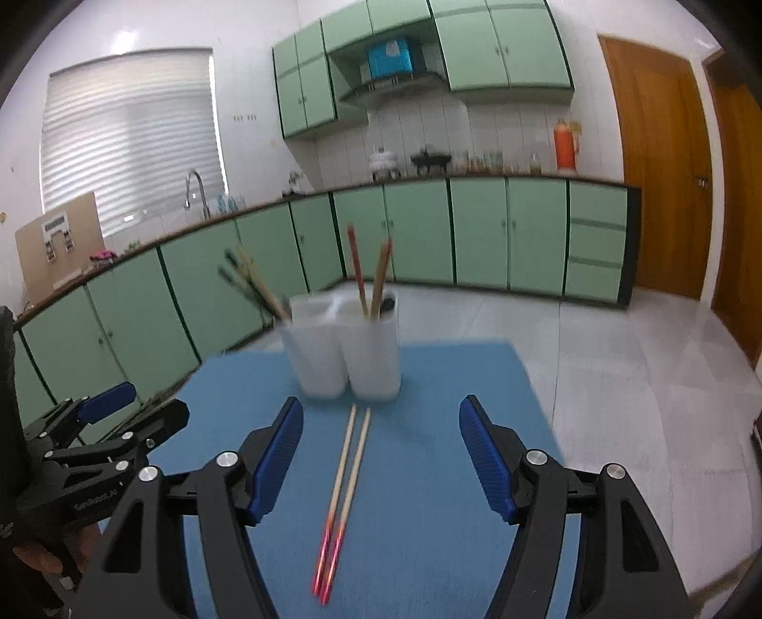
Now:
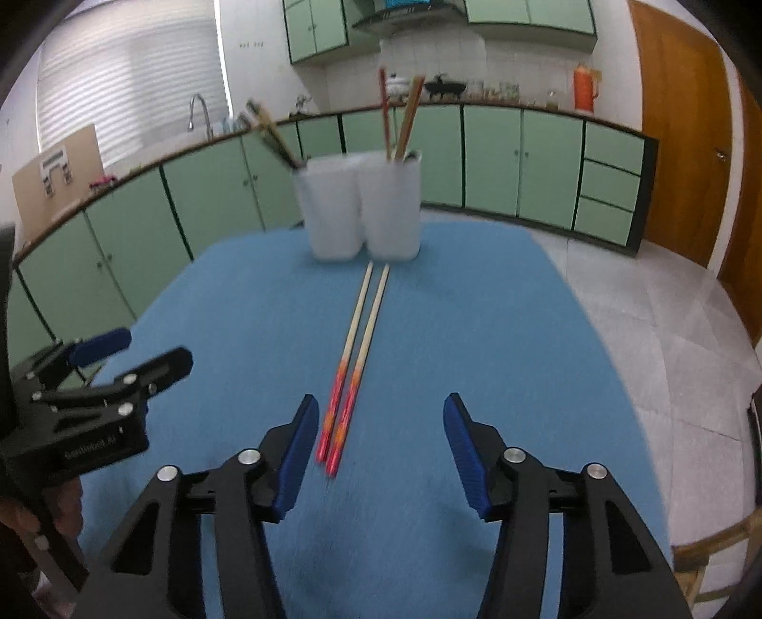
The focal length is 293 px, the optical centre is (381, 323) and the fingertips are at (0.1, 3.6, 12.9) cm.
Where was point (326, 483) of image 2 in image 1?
[320, 609]
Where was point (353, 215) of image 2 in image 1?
[335, 362]
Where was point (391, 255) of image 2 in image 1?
[374, 395]
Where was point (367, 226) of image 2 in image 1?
[349, 371]
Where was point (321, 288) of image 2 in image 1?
[310, 430]
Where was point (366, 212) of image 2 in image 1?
[348, 360]
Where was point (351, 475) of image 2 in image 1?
[344, 599]
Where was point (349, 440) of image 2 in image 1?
[339, 575]
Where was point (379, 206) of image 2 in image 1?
[359, 356]
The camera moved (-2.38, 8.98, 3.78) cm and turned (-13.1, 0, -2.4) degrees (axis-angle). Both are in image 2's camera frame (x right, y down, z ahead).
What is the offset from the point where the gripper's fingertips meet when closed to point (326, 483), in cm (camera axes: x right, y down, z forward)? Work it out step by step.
Same point in image 1: (320, 609)
Lens distortion: too large to triangulate
Depth ≈ 15.7 cm
Right of the camera ≈ -3.3 cm
Down from the camera ≈ 9.7 cm
From the fingertips = (right, down, depth) - fingertips = (-3.3, 9.7, 15.7) - (0.1, 3.6, 12.9) = (-3.4, 6.1, 2.8) cm
Between the fingers? no
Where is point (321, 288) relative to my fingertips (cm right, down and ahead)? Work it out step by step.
Same point in image 1: (310, 430)
Lens distortion: too large to triangulate
Depth ≈ 32.4 cm
Right of the camera ≈ -6.8 cm
Down from the camera ≈ -4.0 cm
From the fingertips = (right, down, depth) - fingertips = (-6.8, -4.0, 32.4) - (0.1, 3.6, 12.9) = (-6.9, -7.6, 19.5) cm
Between the fingers? no
